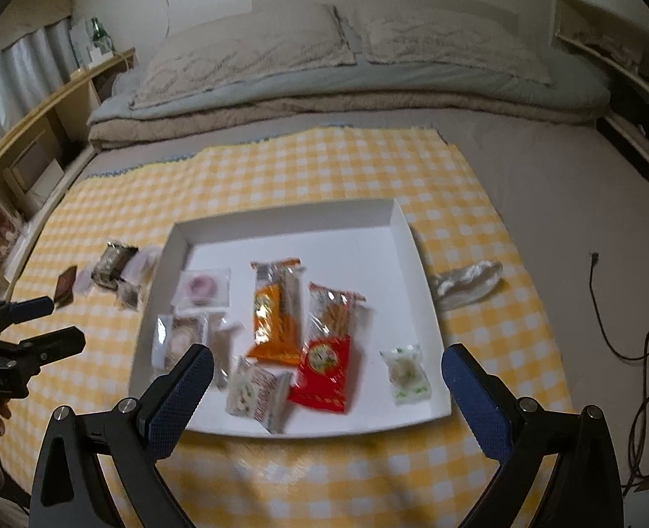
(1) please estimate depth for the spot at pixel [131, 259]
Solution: 357 millimetres
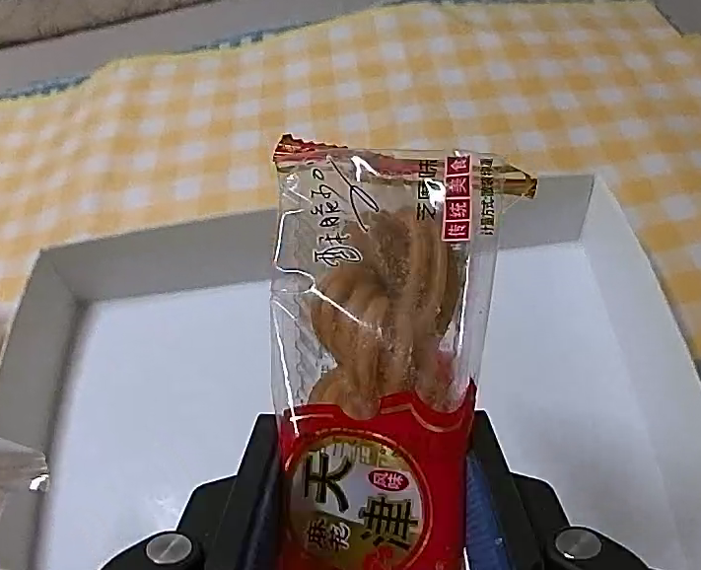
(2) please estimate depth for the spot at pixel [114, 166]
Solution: 416 millimetres
